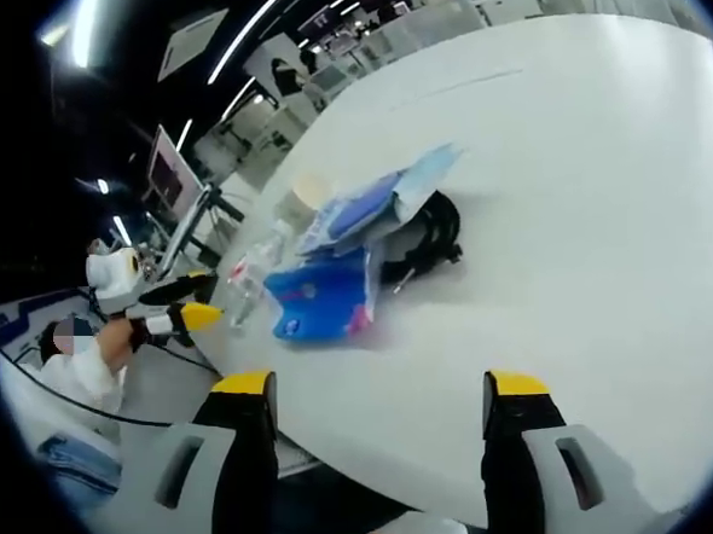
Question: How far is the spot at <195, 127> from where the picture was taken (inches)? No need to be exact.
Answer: 148

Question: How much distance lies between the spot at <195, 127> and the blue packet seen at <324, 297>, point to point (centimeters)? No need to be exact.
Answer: 552

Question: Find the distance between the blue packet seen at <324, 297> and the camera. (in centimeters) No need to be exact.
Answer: 24

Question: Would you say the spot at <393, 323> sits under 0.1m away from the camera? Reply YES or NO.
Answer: NO.

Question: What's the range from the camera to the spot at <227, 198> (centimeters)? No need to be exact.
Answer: 191

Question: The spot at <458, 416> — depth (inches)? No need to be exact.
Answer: 5

